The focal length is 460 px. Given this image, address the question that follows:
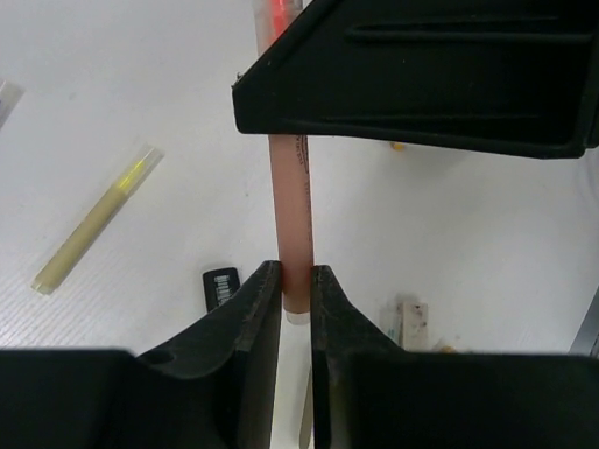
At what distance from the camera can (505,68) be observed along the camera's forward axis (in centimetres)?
9.5

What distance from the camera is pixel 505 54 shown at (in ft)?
0.30

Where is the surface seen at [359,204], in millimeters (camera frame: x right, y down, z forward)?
(47, -16, 358)

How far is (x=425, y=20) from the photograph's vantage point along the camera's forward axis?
94 millimetres

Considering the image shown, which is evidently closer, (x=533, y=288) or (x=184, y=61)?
(x=184, y=61)

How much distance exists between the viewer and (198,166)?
1.096 feet

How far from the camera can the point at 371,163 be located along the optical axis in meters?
0.37

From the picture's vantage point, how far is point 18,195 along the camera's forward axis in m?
0.30

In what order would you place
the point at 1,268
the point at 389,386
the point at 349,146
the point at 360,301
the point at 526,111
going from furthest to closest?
the point at 349,146 > the point at 360,301 > the point at 1,268 > the point at 526,111 > the point at 389,386

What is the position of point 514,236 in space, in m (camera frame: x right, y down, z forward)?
(0.185, 0.010, 0.386)

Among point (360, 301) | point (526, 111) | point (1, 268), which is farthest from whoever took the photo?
point (360, 301)

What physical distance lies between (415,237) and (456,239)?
3.7 cm

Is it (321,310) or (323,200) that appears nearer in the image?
(321,310)

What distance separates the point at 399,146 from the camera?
37.5 centimetres

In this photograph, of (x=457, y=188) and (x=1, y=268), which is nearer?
(x=1, y=268)

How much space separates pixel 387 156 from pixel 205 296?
18.3 cm

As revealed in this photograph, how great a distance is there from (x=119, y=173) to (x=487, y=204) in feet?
0.97

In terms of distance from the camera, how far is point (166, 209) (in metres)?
0.32

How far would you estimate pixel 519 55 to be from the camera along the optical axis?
9.3cm

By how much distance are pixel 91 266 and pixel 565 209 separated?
1.297ft

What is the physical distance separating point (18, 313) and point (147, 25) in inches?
8.91

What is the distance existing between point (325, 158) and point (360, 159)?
0.03 metres

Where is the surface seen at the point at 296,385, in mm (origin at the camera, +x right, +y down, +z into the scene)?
(-2, 111, 314)
